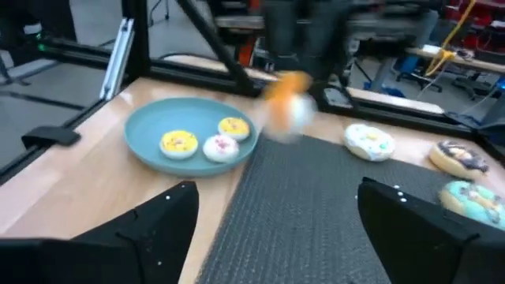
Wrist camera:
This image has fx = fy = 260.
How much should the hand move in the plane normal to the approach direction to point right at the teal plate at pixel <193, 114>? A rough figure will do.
left: 11 centimetres and down: 5 centimetres
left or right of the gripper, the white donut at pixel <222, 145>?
left
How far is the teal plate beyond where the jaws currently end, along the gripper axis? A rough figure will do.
31 centimetres
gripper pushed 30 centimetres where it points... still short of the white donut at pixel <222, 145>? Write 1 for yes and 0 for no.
0
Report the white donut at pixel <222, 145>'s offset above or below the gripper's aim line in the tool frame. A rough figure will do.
down: 7 centimetres
